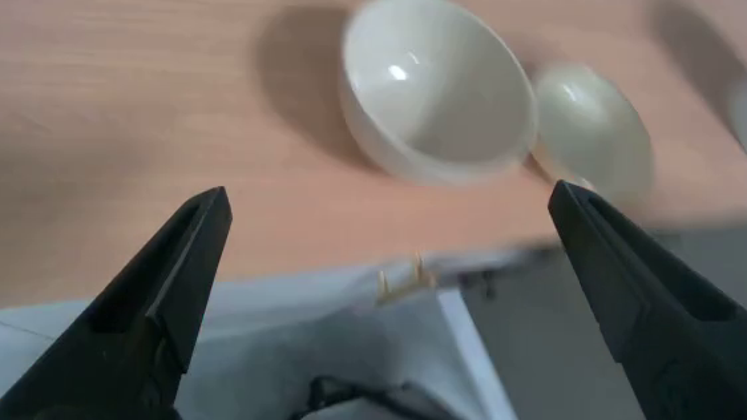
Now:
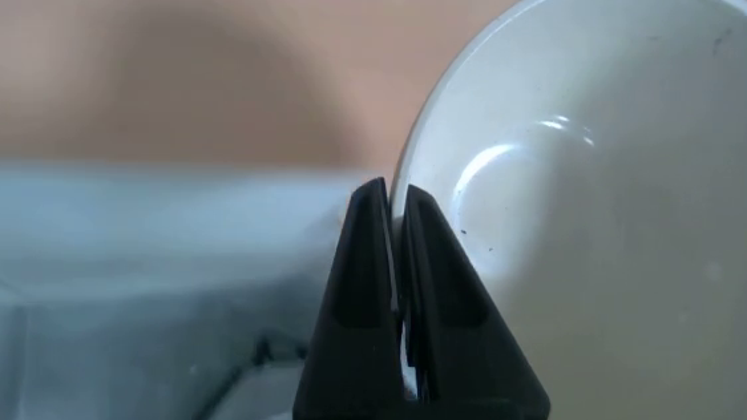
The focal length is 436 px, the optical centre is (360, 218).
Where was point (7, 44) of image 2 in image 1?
[113, 249]
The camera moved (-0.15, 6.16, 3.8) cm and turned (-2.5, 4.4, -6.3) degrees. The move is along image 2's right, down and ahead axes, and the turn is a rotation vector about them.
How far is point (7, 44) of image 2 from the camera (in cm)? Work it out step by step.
In image 1: (113, 249)
Lens distortion: small
Corrected for the turn = (113, 249) rotated by (2.5, -4.4, 6.3) degrees = (66, 201)
Disparity in y = 201 - 44 = 157 px
Pixels from centre = 201 - 218 = -17 px
Depth = (focal length × move down - pixels from centre × move ahead) / disparity = (436 × 6.16 - (-17) × 3.8) / 157 = (2685.76 - (-64.6)) / 157 = 2750.36 / 157 = 17.5 cm
